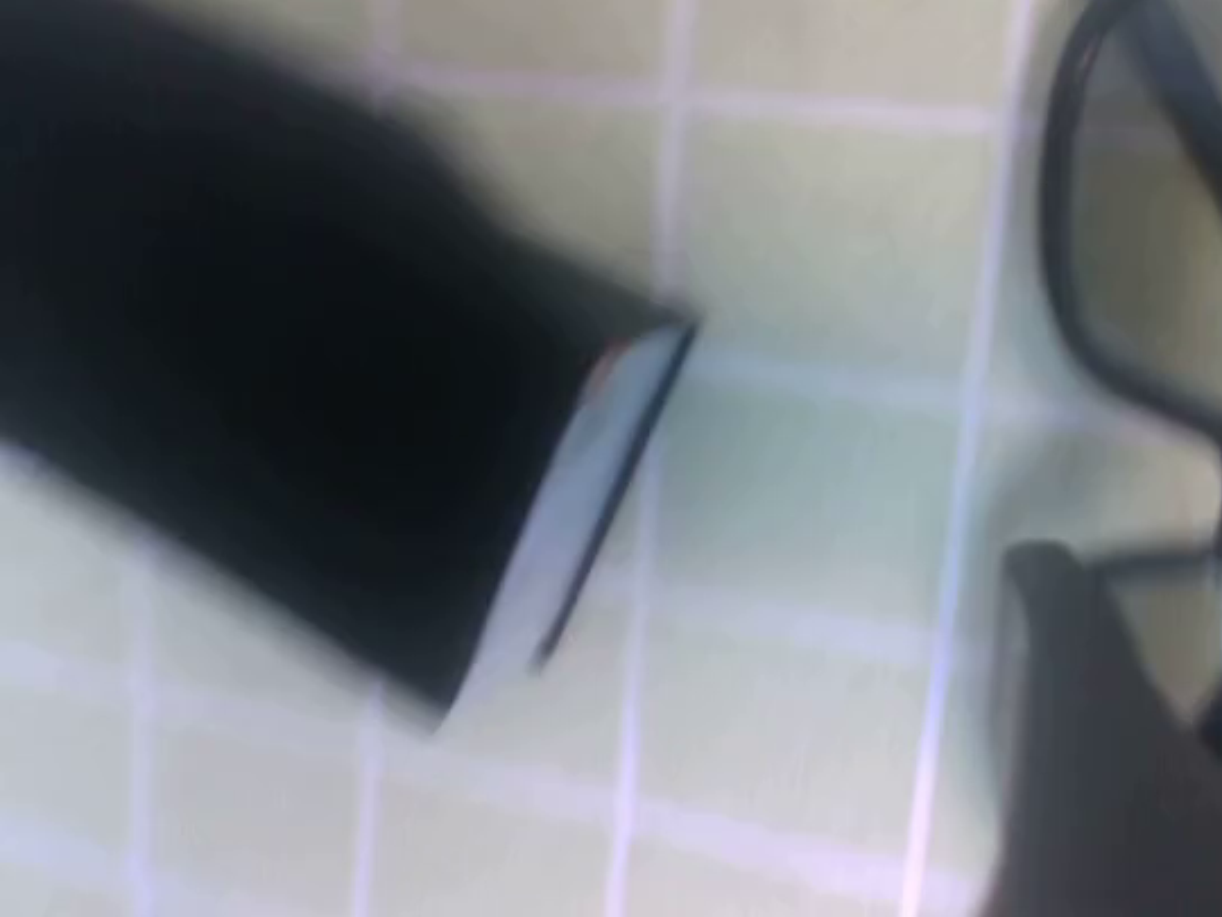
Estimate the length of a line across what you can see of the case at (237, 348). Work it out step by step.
Real size: about 7.4 cm
Opposite edges: (130, 513), (388, 119)
Size in the image = sqrt((388 - 130)^2 + (513 - 119)^2) = 471 px
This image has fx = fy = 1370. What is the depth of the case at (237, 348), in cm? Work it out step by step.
Distance from the camera = focal length * real size / size in the image = 1370 * 7.4 / 471 = 21.5 cm
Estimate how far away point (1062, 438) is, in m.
0.20
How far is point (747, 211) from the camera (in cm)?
21.1
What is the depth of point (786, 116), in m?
0.21
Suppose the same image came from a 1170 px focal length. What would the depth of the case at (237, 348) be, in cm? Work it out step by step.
Distance from the camera = focal length * real size / size in the image = 1170 * 7.4 / 471 = 18.4 cm
